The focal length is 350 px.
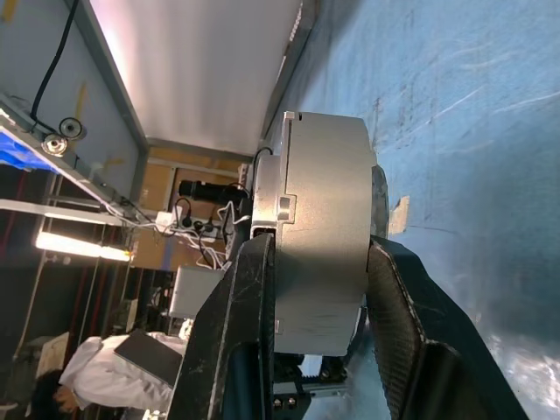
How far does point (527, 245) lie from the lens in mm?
134

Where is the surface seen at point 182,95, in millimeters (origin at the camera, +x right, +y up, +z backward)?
(-248, 306, -916)

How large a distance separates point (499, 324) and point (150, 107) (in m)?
1.017

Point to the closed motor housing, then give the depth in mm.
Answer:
[324,246], 90 mm

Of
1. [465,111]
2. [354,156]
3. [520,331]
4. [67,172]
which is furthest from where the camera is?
[67,172]

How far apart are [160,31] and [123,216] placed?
21.80 inches

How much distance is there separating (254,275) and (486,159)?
14.3 centimetres

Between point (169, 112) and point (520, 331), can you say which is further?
point (169, 112)

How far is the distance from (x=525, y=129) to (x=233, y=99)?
0.836 m

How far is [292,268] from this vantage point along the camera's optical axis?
0.091 m

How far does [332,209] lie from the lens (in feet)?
0.299

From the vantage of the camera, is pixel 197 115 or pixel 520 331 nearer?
pixel 520 331

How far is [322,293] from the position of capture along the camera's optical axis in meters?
0.094

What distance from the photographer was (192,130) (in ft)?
3.556

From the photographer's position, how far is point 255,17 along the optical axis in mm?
670

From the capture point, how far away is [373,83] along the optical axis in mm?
316

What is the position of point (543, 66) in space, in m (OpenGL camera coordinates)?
(0.110, 0.060, -0.142)

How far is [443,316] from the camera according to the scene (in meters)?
0.065
